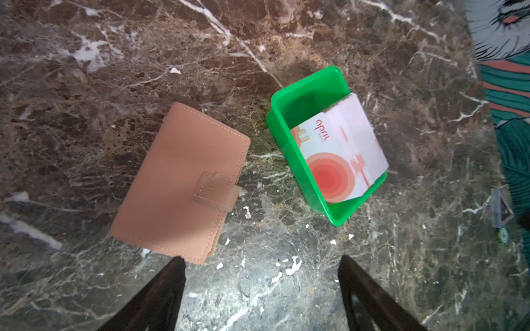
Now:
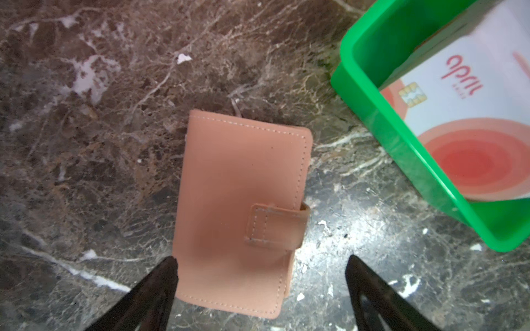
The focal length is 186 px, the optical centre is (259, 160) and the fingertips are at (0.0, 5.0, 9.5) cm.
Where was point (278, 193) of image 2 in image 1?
[223, 169]
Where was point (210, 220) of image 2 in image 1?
[169, 176]
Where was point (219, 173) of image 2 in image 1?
[185, 146]
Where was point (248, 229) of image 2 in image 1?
[197, 188]
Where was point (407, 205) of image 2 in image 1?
[298, 206]
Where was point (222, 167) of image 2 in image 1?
[188, 142]
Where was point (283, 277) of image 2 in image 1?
[214, 231]
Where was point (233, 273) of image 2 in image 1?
[175, 222]
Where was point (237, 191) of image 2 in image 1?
[195, 161]
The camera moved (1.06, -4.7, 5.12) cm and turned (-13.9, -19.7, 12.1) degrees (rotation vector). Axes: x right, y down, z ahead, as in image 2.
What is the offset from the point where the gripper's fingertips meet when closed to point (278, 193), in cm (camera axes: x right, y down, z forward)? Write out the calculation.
In image 1: (223, 169)
Lens distortion: small
Without the rotation = (223, 169) rotated by (13.9, 19.7, -12.1) degrees = (285, 124)
Disparity in y = 124 - 193 = -69 px
Pixels from centre = 124 - 160 = -36 px
Depth = (focal length * move down - pixels from centre * move ahead) / disparity = (186 * (-4.7) - (-36) * 5.12) / (-69) = (-874.2 - (-184.32)) / (-69) = -689.88 / (-69) = 10.0 cm
Right of the camera: about 1.0 cm
Down from the camera: about 1.6 cm
Offset = (right, down, depth) - fingertips = (1.0, 1.6, 10.0) - (0.0, 5.0, 9.5) = (1.0, -3.4, 0.5) cm
Between the fingers? no
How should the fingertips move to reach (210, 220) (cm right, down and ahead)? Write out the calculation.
In image 1: (169, 176)
Lens distortion: small
Without the rotation = (169, 176) rotated by (13.9, 19.7, -12.1) degrees = (239, 142)
Disparity in y = 142 - 220 = -78 px
Pixels from centre = 142 - 160 = -18 px
Depth = (focal length * move down - pixels from centre * move ahead) / disparity = (186 * (-4.7) - (-18) * 5.12) / (-78) = (-874.2 - (-92.16)) / (-78) = -782.04 / (-78) = 10.0 cm
Right of the camera: about -2.7 cm
Down from the camera: about 3.0 cm
Offset = (right, down, depth) - fingertips = (-2.7, 3.0, 10.0) - (0.0, 5.0, 9.5) = (-2.7, -2.0, 0.5) cm
Between the fingers? maybe
